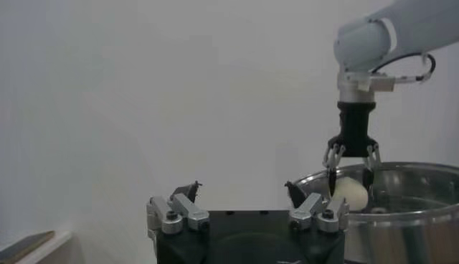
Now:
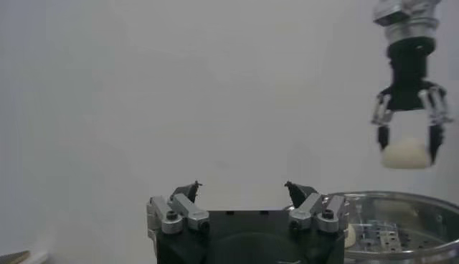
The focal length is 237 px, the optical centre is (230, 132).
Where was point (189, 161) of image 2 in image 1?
[199, 141]
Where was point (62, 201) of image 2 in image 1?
[80, 184]
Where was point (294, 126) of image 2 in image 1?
[302, 103]
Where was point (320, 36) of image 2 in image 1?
[327, 9]
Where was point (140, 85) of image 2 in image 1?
[148, 68]
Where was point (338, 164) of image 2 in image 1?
hidden
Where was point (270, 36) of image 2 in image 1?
[276, 11]
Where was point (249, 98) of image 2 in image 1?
[257, 76]
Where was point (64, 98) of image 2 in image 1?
[74, 84]
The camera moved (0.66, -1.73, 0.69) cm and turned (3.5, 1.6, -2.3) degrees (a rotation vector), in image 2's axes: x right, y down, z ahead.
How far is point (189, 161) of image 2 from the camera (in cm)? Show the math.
In image 1: (199, 141)
Lens distortion: small
With the camera's turn undone = (199, 141) rotated by (-3.5, -1.6, 2.3) degrees = (191, 154)
Shift in y = 154 - 161 = -7 px, too small to triangulate
Depth by eye ≈ 66.8 cm
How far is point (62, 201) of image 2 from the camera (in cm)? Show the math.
In image 1: (80, 184)
Lens distortion: small
With the camera's turn undone = (80, 184) rotated by (-3.5, -1.6, 2.3) degrees = (66, 194)
Shift in y = 194 - 201 = -7 px, too small to triangulate
Depth by eye ≈ 64.3 cm
